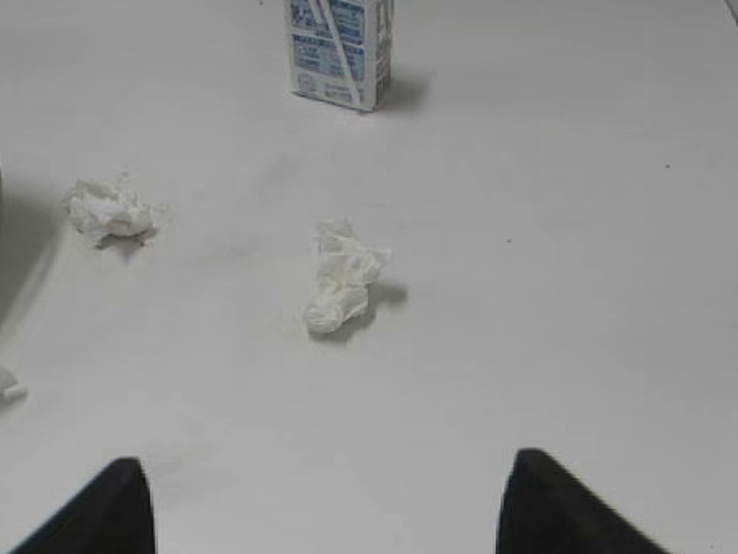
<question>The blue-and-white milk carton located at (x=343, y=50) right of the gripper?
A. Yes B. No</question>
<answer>A.</answer>
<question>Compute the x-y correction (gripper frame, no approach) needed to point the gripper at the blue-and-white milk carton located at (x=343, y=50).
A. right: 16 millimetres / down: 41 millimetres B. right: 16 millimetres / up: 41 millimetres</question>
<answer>B.</answer>
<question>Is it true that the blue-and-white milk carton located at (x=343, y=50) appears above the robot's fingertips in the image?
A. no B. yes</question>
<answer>B.</answer>
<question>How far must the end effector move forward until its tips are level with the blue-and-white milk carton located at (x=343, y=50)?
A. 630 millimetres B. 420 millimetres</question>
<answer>B.</answer>
